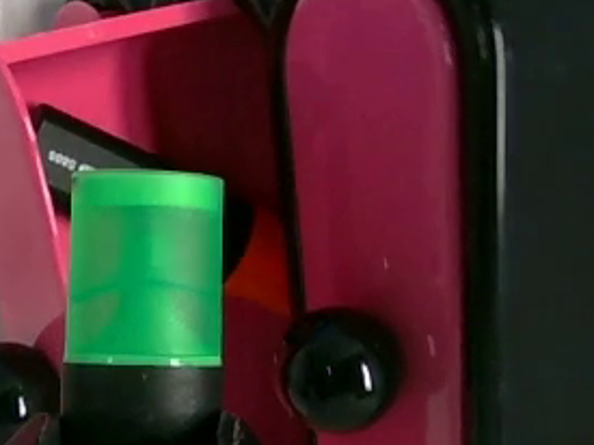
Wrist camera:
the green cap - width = 0.025 m
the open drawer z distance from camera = 0.237 m
